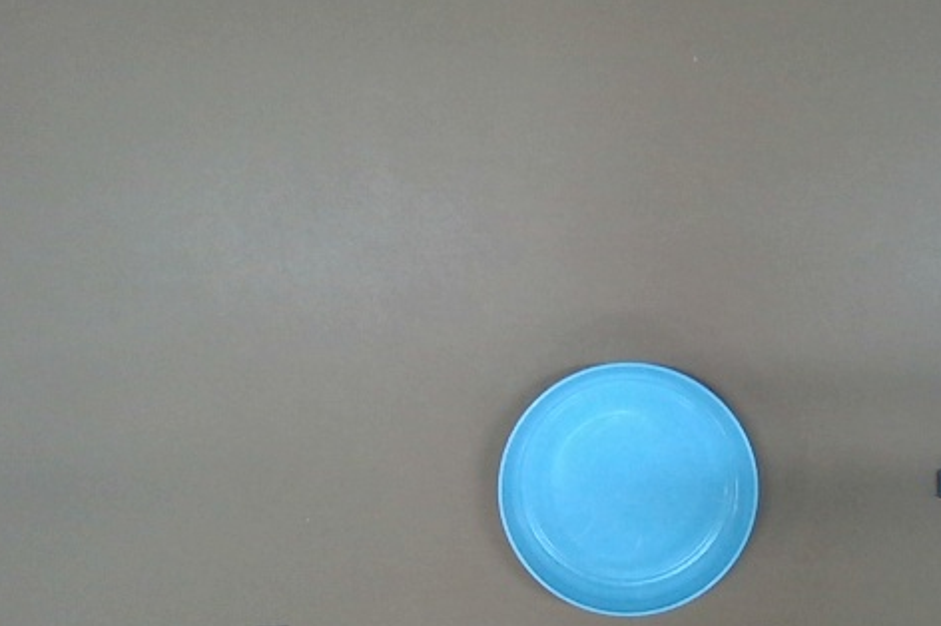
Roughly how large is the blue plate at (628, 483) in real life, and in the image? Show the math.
Actual size: about 19.9 cm
Edges: (499, 489), (756, 489)
Size in pixels = 756 - 499 = 257 px
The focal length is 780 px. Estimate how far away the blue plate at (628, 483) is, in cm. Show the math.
Depth = focal length * actual size / size in pixels = 780 * 19.9 / 257 = 60.4 cm
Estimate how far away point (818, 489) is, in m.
0.617
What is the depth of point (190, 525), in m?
0.633
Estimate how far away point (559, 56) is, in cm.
58.7
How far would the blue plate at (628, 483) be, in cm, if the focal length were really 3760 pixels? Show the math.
Depth = focal length * actual size / size in pixels = 3760 * 19.9 / 257 = 291.1 cm
